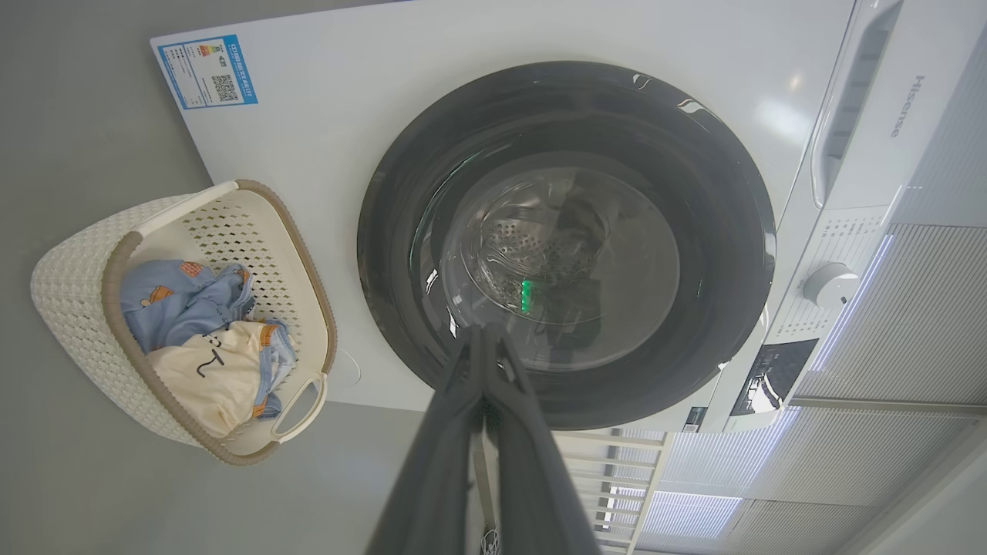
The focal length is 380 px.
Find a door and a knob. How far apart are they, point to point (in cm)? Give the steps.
Door: at (717, 232), depth ~ 39.0 cm
Knob: at (829, 283), depth ~ 41.6 cm
Gap across the image ~ 15.3 cm
Depth gap = 41.6 - 39.0 = 2.6 cm
Total distance = sqrt(gap across the image**2 + depth gap**2) = sqrt(15.3**2 + 2.6**2) = 15.5 cm
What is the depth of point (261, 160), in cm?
42.8
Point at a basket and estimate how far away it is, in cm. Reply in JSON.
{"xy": [76, 270], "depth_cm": 28.8}
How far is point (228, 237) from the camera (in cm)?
45.4
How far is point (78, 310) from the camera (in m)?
0.285
